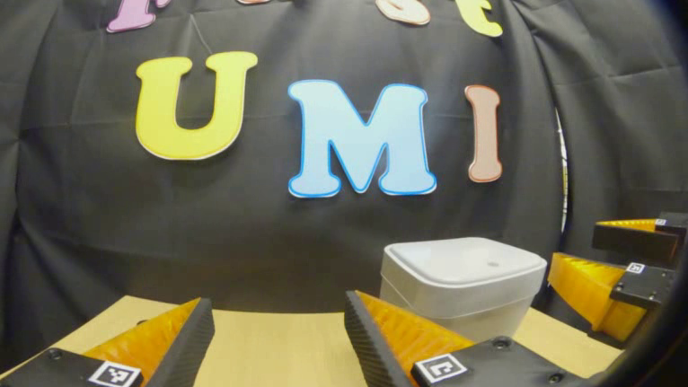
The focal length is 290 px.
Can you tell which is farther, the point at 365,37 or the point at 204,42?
the point at 365,37

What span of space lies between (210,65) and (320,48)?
348mm

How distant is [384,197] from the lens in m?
0.818

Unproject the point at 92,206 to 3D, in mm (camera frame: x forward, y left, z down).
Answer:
(588, 707, 64)

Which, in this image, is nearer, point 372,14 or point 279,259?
point 279,259

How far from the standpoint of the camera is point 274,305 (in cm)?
76.2

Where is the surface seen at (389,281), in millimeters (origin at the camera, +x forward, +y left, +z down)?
(470, -83, 169)

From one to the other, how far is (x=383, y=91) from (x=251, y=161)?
0.471 metres

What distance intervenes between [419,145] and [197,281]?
0.787 metres

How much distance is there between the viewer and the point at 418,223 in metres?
0.855

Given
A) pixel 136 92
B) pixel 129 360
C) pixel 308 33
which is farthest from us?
pixel 308 33

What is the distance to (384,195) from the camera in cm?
81.8

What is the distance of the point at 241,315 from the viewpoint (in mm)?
675

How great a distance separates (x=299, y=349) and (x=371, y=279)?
1.089ft

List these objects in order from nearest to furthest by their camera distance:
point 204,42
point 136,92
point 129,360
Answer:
point 129,360 < point 136,92 < point 204,42

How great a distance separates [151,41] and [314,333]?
1.090 metres

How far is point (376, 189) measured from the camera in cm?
81.0

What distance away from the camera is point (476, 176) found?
0.907 m

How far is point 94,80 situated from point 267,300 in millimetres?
950

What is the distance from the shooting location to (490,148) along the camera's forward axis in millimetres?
935

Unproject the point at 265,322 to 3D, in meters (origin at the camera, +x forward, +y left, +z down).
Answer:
(0.658, 0.181, 0.386)

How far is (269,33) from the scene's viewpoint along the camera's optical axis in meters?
0.761

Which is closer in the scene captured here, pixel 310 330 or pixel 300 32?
pixel 310 330
